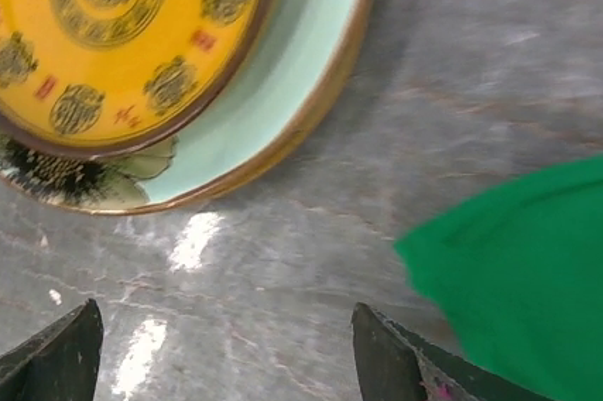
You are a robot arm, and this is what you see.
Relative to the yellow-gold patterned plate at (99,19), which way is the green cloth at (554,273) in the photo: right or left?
right

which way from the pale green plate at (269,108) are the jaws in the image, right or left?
left

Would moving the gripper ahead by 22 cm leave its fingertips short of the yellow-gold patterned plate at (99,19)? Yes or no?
no

